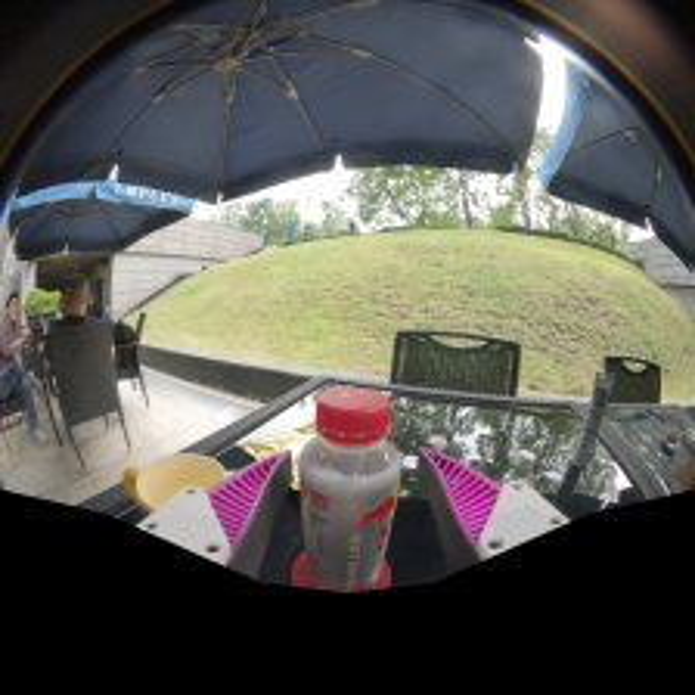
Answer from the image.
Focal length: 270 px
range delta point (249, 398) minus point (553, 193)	131.0 cm.
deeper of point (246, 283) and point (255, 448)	Point (246, 283).
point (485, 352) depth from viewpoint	88.4 cm.
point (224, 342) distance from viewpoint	359.6 cm.
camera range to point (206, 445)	37.8 cm.
